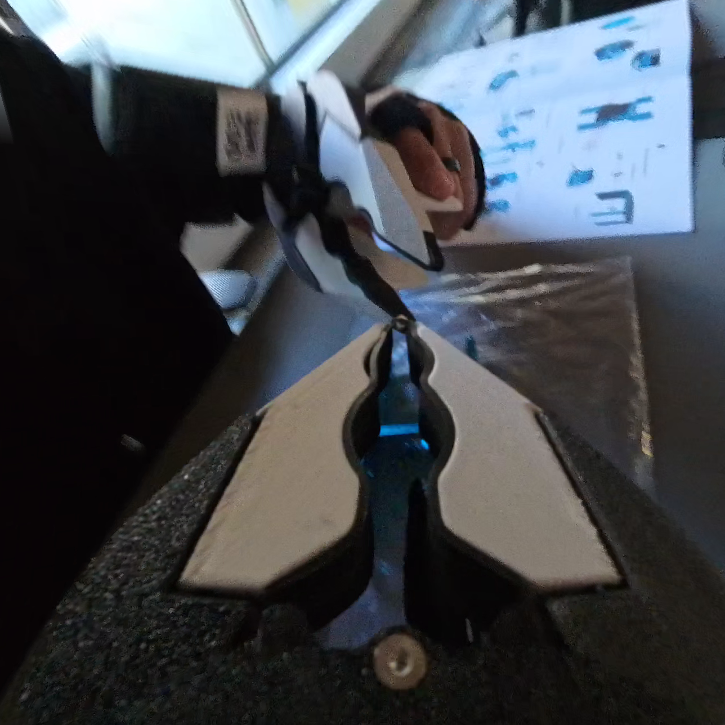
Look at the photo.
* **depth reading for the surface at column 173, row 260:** 409 millimeters.
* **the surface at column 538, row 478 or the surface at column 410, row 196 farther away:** The surface at column 410, row 196.
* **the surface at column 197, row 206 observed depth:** 437 millimeters.
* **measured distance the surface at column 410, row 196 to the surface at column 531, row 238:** 179 millimeters.
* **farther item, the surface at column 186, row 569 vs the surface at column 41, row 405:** The surface at column 41, row 405.
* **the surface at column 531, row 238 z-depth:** 320 millimeters.
